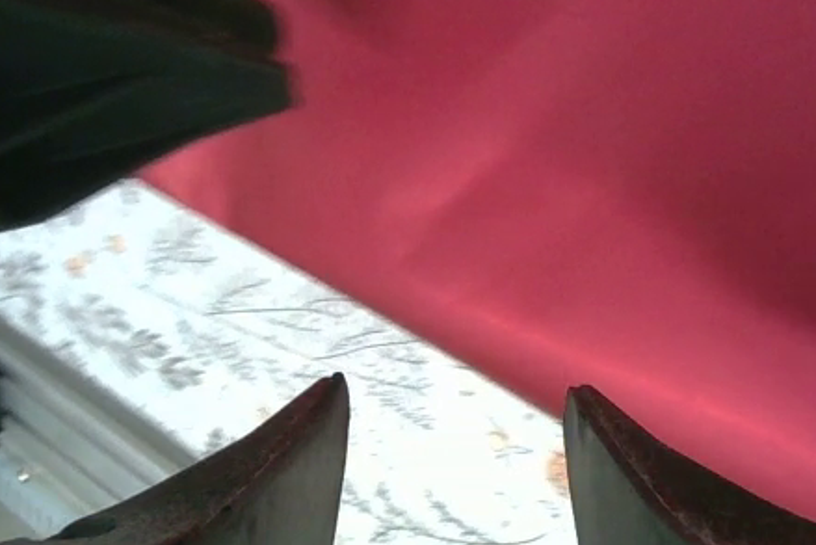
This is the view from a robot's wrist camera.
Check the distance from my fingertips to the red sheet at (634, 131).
9.6 cm away.
